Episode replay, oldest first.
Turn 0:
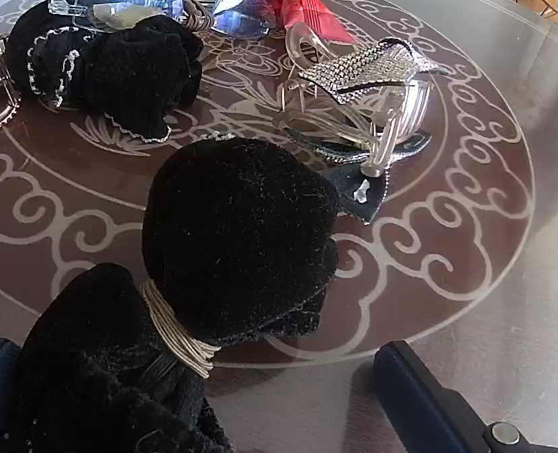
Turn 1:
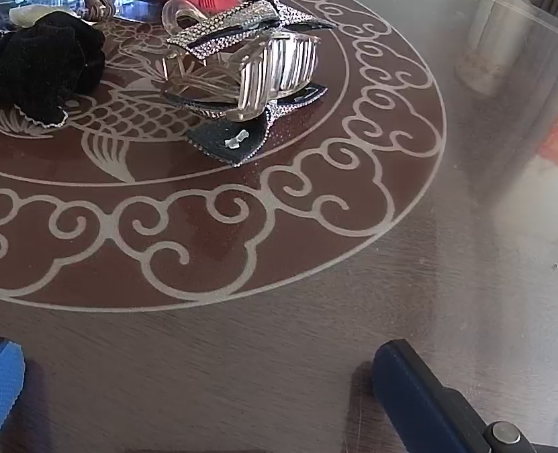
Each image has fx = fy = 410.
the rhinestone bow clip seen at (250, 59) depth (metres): 0.13
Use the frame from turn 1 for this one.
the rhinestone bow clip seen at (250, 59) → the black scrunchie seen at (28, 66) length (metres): 0.10
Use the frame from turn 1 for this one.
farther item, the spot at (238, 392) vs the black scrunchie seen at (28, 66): black scrunchie seen at (28, 66)
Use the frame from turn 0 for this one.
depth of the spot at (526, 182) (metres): 0.19
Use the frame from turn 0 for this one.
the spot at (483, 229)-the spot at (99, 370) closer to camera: spot at (99, 370)
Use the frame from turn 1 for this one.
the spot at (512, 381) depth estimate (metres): 0.13
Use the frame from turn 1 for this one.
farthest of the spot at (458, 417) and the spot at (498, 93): spot at (498, 93)
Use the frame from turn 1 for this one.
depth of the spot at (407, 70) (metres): 0.23
